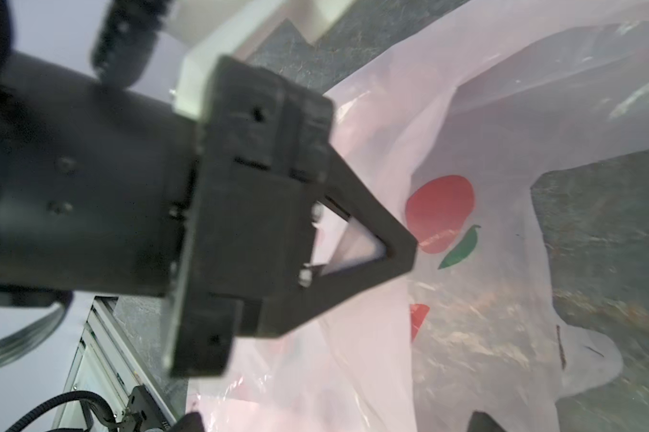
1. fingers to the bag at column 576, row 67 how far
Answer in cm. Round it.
around 26 cm
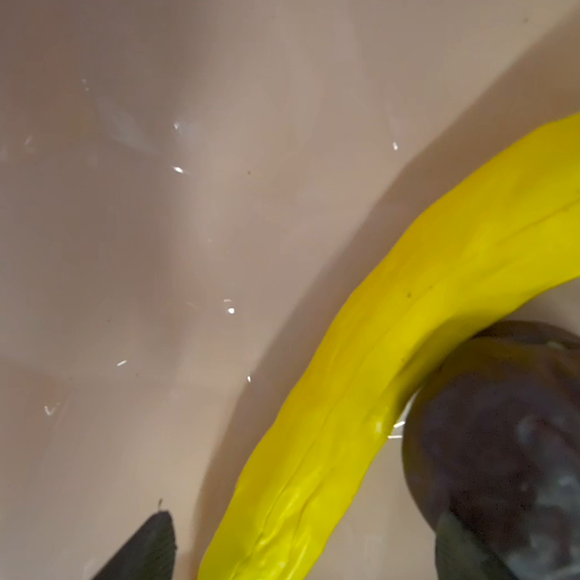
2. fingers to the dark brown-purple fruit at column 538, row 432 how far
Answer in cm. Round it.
around 6 cm
